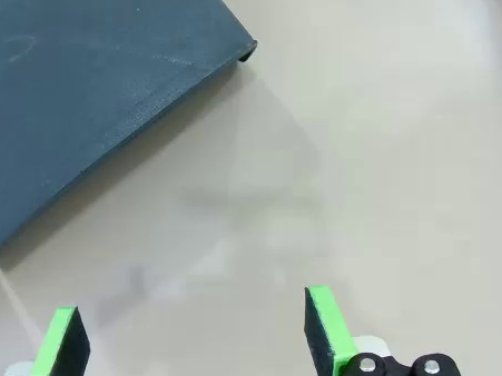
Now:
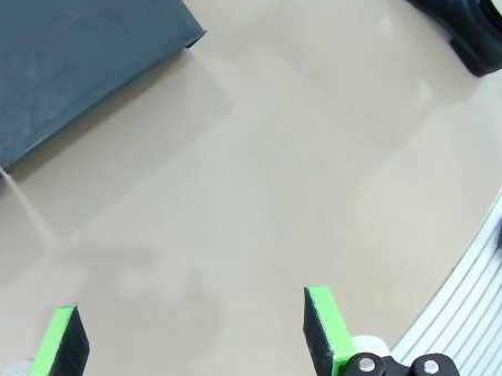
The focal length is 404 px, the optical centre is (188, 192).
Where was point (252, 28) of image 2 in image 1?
[349, 20]
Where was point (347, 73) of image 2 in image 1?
[499, 94]
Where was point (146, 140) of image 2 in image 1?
[174, 220]
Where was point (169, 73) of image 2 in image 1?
[213, 107]
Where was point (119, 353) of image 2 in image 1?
out of view
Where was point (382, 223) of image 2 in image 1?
out of view
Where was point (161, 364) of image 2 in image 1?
out of view
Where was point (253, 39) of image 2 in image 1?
[351, 39]
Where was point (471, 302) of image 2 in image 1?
out of view
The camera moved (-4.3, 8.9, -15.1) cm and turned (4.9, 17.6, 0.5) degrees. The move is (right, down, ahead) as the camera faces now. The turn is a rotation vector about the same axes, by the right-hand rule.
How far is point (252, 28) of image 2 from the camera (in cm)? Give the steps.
Match in image 1: (349, 20)
Lens distortion: too large to triangulate
Estimated depth ≈ 42.5 cm
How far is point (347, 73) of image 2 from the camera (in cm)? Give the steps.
Match in image 1: (499, 94)
Lens distortion: too large to triangulate
Estimated depth ≈ 43.3 cm
